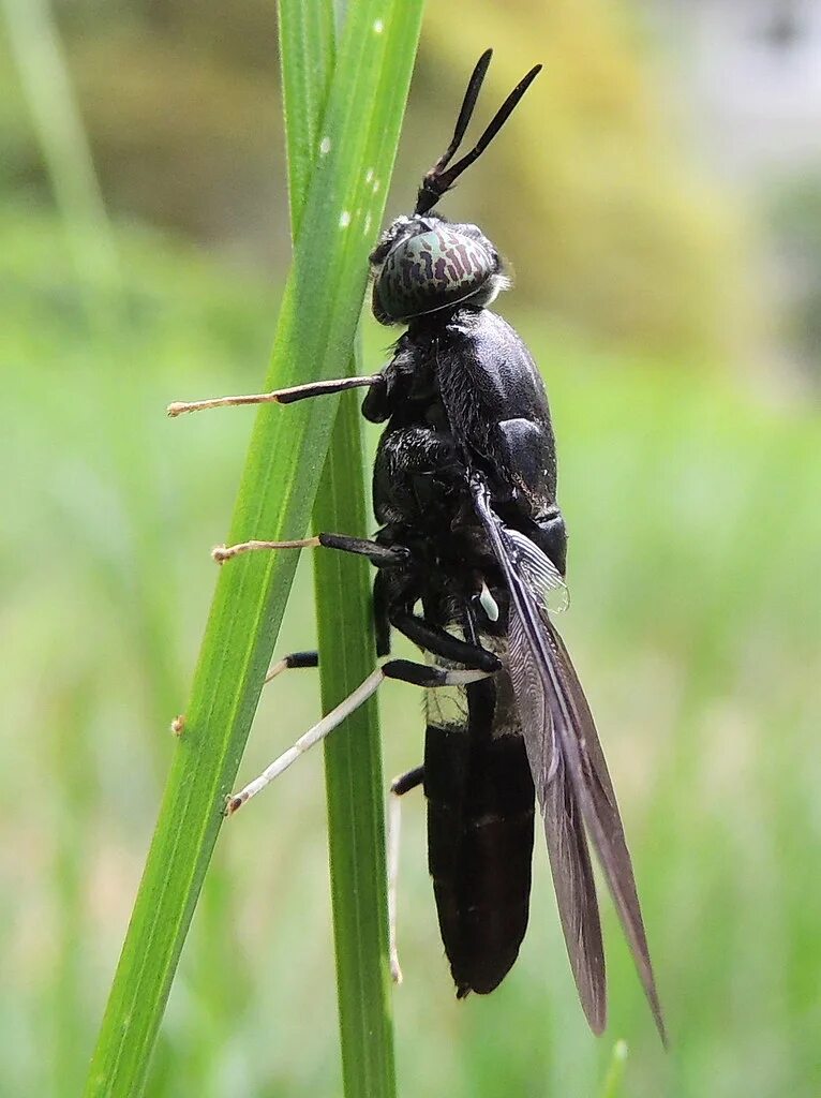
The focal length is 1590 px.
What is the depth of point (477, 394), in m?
0.03
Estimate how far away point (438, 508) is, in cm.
3.3
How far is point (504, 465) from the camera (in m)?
0.03
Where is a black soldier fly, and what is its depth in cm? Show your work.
Pixel: (476, 603)
Opposite edges: (476, 64), (592, 1025)
Size in the image = √((592 − 476)² + (1025 − 64)²) = 968 px
Real size ≈ 2.0 cm
Distance from the camera = focal length × real size / size in the image = 1590 × 2.0 / 968 = 3.3 cm
